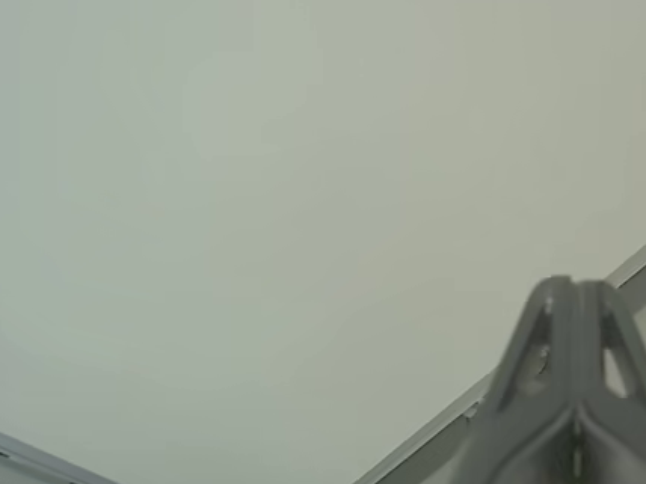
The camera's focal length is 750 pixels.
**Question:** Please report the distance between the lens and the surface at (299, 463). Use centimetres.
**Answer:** approximately 87.3 cm

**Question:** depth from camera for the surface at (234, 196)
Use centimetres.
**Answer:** approximately 69.1 cm

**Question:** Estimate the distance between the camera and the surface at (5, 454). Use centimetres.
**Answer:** approximately 86.8 cm

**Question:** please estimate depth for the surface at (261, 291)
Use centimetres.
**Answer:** approximately 74.4 cm

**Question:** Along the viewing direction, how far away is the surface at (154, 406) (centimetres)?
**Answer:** approximately 83.6 cm

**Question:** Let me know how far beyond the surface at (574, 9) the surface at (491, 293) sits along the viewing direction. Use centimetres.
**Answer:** approximately 15.9 cm

